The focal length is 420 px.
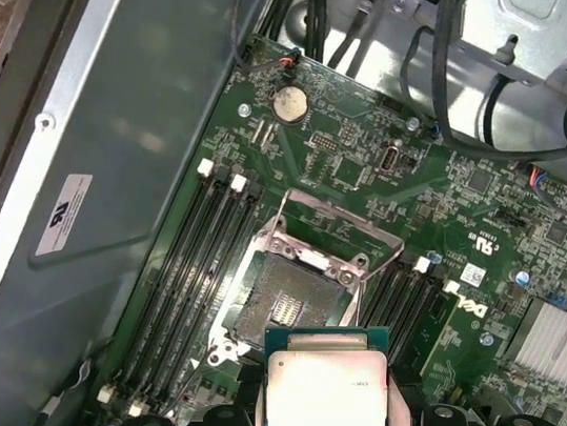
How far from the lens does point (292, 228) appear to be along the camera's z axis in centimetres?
25.6

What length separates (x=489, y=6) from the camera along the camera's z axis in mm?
165

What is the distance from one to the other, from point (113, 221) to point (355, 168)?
0.139 meters

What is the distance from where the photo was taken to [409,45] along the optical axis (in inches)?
10.26

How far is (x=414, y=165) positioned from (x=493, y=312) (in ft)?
0.347

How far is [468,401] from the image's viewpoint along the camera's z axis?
0.767 ft

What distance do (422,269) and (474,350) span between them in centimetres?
7.1

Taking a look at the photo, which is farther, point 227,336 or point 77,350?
point 227,336

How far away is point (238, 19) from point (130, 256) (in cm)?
14.2

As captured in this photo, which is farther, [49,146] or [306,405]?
[306,405]

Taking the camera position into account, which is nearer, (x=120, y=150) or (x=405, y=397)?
(x=405, y=397)

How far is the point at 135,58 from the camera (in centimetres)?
14.3

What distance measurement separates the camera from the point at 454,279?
0.253 meters

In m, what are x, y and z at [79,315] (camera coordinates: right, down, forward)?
(-0.100, 0.050, 0.208)

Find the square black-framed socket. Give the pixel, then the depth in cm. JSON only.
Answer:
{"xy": [284, 303], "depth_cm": 25.5}

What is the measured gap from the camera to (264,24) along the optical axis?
0.863ft

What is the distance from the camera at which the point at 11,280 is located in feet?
0.443

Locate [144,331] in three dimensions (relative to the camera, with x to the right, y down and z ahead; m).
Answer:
(-0.087, 0.075, 0.263)
